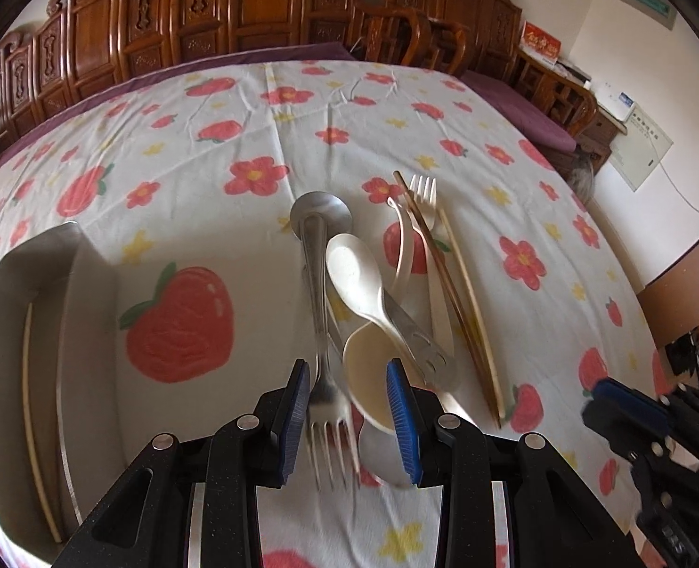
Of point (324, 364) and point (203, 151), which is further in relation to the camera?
point (203, 151)

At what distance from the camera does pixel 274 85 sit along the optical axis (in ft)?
1.10

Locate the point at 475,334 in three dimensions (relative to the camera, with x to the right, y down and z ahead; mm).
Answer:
(84, 33, 179)

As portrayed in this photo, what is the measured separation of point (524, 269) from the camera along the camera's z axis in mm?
219

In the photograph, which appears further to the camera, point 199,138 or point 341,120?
point 341,120

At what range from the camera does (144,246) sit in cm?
17.8

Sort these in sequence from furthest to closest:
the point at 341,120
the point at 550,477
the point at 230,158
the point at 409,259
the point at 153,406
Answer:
the point at 341,120, the point at 230,158, the point at 409,259, the point at 153,406, the point at 550,477

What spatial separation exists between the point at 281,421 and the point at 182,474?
35 mm

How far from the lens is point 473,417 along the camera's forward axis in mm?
151

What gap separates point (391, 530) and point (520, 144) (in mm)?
500

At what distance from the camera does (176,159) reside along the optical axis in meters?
0.23

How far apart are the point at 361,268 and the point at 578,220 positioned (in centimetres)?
32.9

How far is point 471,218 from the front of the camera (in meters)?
0.24

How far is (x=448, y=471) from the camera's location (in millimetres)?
61

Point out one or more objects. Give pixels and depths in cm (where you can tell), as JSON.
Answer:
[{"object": "metal fork", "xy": [322, 352], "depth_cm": 16.1}, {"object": "metal spoon", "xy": [321, 212], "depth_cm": 19.8}, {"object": "cream fork", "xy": [425, 196], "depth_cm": 23.1}, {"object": "round cream spoon", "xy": [372, 376], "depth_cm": 13.0}, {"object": "grey metal tray", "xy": [24, 266]}]

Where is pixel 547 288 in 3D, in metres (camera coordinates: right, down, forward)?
(0.175, 0.002, 0.214)

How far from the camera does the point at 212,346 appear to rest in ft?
0.50

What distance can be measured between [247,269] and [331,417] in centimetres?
10.6
